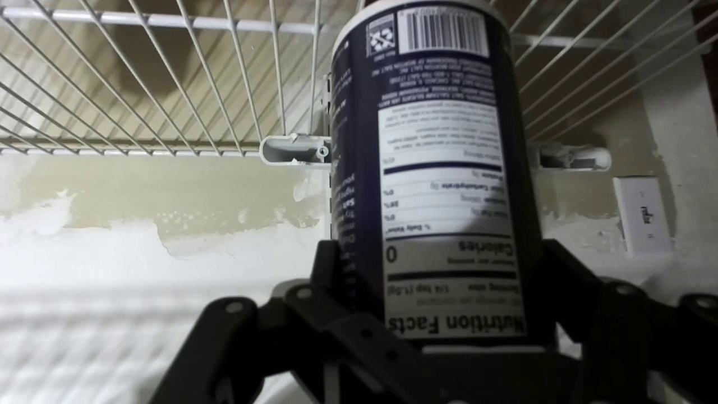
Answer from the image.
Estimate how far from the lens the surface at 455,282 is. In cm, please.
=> 12.4 centimeters
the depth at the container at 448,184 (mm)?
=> 134 millimeters
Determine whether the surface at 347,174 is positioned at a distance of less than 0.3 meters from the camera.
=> yes
